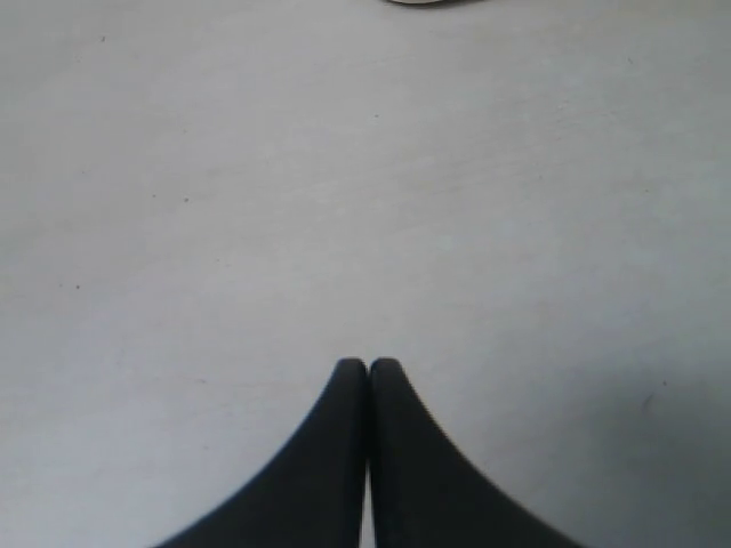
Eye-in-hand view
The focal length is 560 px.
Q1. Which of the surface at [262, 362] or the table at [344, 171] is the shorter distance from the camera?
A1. The surface at [262, 362]

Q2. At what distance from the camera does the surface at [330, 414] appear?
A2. 0.091 metres

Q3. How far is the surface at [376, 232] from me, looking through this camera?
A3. 0.254 metres

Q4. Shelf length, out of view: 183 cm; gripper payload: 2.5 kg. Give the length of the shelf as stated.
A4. 183 cm

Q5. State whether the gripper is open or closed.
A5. closed

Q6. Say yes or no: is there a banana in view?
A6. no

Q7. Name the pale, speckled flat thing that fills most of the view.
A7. a flat surface, likely a tabletop

